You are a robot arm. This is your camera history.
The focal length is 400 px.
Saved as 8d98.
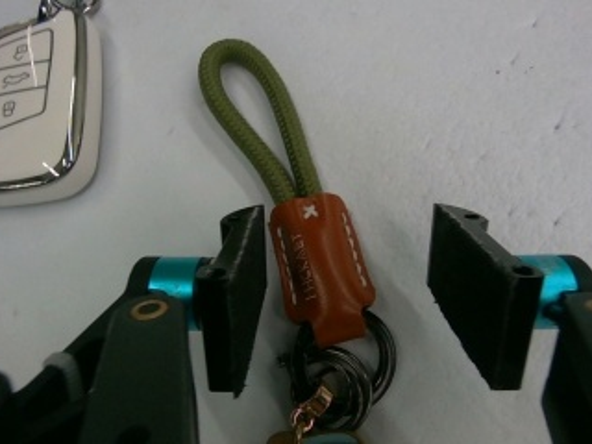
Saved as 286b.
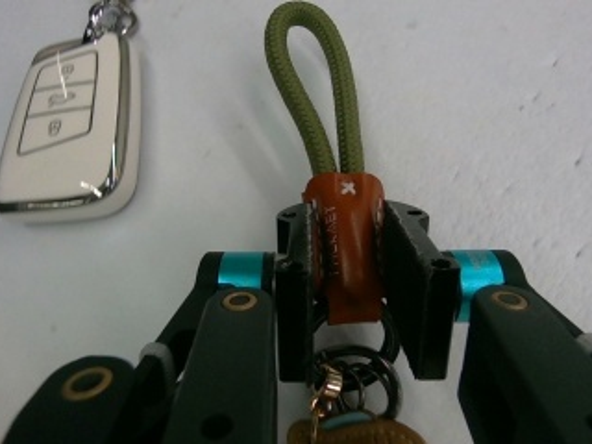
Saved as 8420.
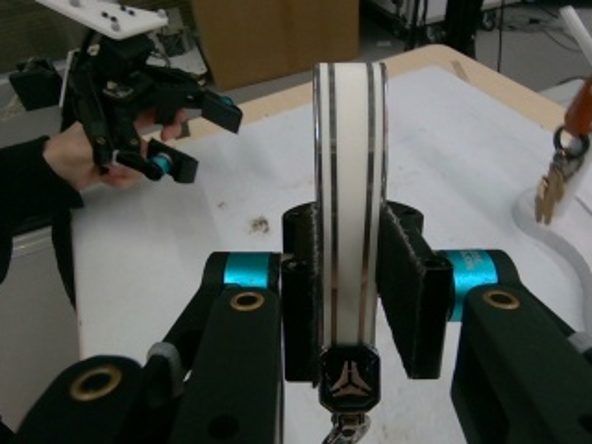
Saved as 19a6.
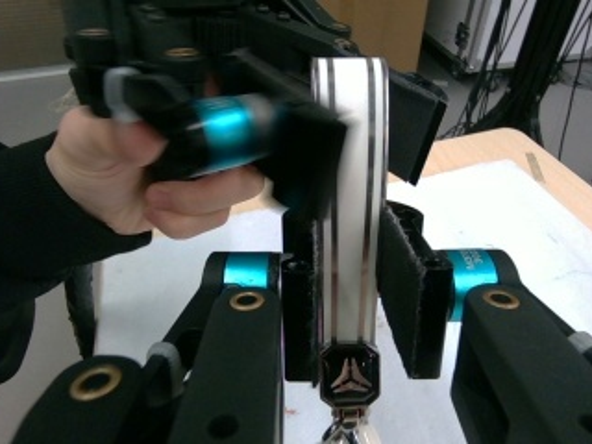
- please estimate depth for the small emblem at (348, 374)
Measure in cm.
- 9 cm.
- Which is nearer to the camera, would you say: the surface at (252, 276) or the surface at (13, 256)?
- The surface at (252, 276).
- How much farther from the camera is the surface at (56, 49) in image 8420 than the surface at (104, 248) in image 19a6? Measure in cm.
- 198 cm.
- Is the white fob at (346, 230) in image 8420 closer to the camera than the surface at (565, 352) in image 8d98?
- No.
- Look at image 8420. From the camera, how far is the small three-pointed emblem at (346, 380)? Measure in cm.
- 9 cm.
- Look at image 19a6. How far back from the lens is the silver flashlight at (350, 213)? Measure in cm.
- 8 cm.
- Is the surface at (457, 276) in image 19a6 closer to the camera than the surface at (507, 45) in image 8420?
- Yes.
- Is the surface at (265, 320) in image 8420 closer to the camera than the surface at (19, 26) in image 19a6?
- Yes.
